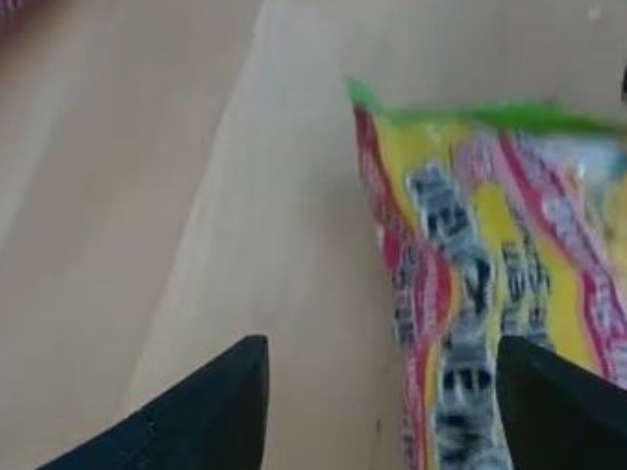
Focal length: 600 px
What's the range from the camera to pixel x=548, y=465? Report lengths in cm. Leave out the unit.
8.3
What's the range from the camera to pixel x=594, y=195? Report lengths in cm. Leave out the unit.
17.4
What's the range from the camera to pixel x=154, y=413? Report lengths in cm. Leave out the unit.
7.3
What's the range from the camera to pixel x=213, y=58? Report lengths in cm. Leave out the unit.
20.7
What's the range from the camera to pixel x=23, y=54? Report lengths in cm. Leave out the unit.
19.7
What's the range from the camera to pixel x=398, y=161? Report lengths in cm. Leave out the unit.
16.1
